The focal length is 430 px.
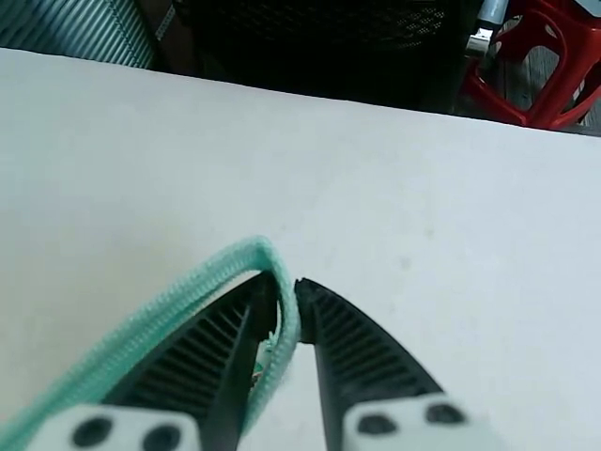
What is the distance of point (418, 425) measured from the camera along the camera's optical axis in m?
0.075

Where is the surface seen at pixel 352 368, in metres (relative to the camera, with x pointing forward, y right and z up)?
(0.094, 0.013, -0.033)

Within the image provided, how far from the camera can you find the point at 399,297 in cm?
28.1

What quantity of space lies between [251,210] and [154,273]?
0.257 feet

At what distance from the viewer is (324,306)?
11.9 cm

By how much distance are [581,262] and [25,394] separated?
370mm

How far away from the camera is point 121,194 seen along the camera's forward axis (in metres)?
0.309

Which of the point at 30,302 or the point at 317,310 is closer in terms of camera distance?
the point at 317,310

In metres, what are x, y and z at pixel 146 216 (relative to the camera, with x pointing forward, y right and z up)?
(0.303, -0.106, 0.002)

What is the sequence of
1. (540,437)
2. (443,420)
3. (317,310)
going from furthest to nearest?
(540,437) → (317,310) → (443,420)

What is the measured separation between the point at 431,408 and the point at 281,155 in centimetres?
24.8

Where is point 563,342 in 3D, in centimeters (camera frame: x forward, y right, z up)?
(27.2, 17.1, -7.8)

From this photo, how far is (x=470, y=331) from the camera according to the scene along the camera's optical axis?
0.904 ft

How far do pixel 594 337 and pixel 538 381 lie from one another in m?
0.047

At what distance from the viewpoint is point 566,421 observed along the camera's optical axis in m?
0.260

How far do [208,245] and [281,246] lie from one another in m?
0.050

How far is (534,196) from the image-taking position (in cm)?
29.3

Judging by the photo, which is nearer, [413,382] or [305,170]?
[413,382]

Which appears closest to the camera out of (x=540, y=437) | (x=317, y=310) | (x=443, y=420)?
(x=443, y=420)

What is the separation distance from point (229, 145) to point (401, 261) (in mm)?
149

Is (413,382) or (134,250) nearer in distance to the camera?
(413,382)

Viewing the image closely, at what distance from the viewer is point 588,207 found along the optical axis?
289mm

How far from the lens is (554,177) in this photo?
0.968 ft
